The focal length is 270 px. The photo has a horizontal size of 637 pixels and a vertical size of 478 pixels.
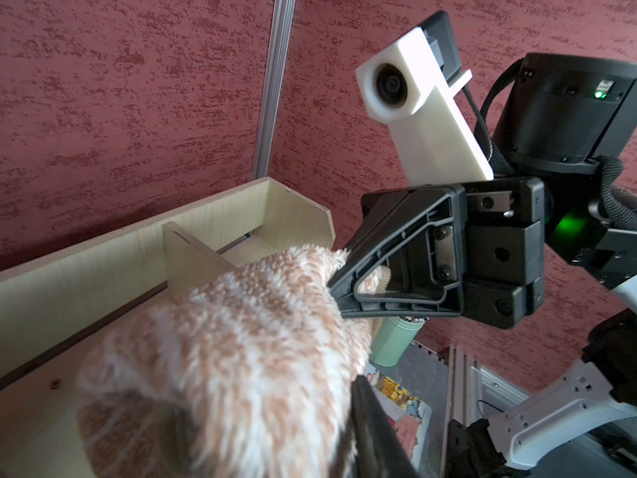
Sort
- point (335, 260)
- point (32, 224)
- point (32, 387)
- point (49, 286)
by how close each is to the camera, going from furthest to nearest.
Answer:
point (32, 224) > point (32, 387) > point (49, 286) > point (335, 260)

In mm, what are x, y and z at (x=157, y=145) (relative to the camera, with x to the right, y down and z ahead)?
(-314, -171, 527)

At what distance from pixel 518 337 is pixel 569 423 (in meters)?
0.359

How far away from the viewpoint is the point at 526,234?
0.122m

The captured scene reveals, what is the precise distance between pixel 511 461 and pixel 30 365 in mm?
617

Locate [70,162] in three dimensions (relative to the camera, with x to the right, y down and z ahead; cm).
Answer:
(-37.8, -10.9, 41.2)

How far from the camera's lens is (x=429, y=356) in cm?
73.3

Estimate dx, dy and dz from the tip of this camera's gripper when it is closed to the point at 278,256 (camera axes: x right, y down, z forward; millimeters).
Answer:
(-18, -43, 13)

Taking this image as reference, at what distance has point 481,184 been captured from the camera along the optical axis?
0.450 ft

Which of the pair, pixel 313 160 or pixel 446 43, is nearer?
pixel 446 43

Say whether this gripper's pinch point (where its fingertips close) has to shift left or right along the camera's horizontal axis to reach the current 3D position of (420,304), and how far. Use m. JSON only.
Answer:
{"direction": "right", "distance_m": 0.051}

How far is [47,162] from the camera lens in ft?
1.276

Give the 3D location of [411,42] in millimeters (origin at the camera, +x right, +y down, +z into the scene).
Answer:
(42, -84, 121)

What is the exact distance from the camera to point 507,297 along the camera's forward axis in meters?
0.125

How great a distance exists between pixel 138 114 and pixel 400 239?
52.7 cm

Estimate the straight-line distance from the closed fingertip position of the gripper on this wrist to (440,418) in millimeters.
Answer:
654

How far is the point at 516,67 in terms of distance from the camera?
7.18 inches

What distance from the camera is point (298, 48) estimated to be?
0.669m

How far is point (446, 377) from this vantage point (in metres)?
0.693

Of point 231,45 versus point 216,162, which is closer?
point 231,45

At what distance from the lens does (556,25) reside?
0.459 metres

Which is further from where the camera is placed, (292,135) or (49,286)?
(292,135)

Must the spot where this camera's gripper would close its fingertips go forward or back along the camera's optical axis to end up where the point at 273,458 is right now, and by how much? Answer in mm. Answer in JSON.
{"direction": "back", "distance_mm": 37}

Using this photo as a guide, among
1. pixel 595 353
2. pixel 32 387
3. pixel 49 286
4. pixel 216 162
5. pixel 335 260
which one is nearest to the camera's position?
pixel 335 260

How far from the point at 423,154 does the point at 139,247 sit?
11.13 inches

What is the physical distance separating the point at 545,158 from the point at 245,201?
0.359 metres

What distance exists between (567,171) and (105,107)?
22.48 inches
